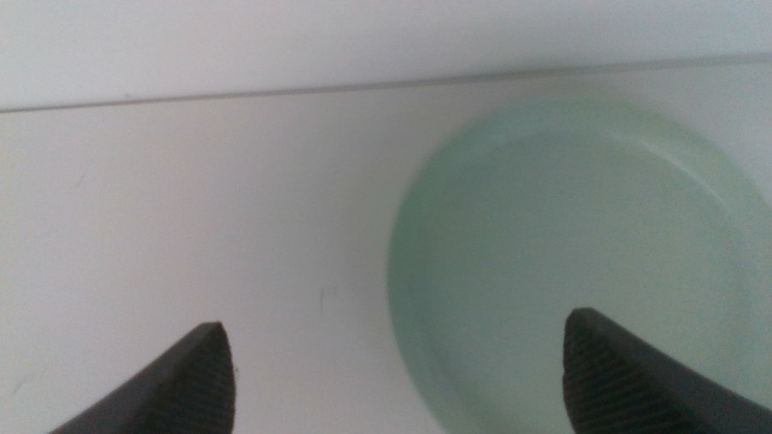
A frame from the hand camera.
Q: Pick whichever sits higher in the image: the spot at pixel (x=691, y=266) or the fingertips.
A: the spot at pixel (x=691, y=266)
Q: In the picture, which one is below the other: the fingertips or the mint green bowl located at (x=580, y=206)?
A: the fingertips
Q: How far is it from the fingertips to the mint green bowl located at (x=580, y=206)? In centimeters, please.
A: 18.8 cm
